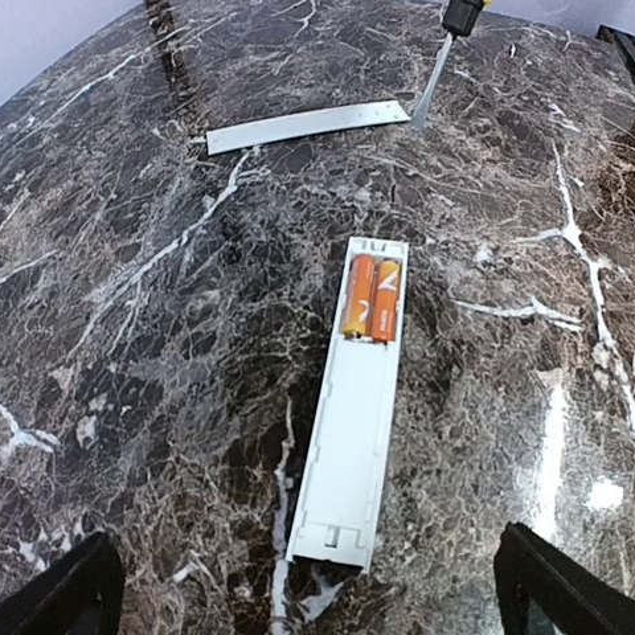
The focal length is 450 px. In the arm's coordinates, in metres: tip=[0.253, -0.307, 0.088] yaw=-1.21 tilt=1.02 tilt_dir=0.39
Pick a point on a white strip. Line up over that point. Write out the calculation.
White strip: pixel (318, 122)
Where the gripper would land: (321, 574)
Error right in the image ≈ 0.007 m
Error up in the image ≈ 0.287 m
Image right, in the arm's axes = (cos(yaw), sin(yaw)) = (cos(-1.21), sin(-1.21)) = (0.353, -0.936)
Image up, in the arm's axes = (-sin(yaw), cos(yaw)) = (0.936, 0.353)
Move = error right × image right + error up × image up = 0.007 × (0.353, -0.936) + 0.287 × (0.936, 0.353) = (0.271, 0.095) m
New position = tip + move = (0.253, -0.307) + (0.271, 0.095) = (0.524, -0.212) m
Distance to move = √(0.271² + 0.095²) = 0.287 m
Lined up before moving (within 0.02 m)? 0.287 ≥ 0.02, so no
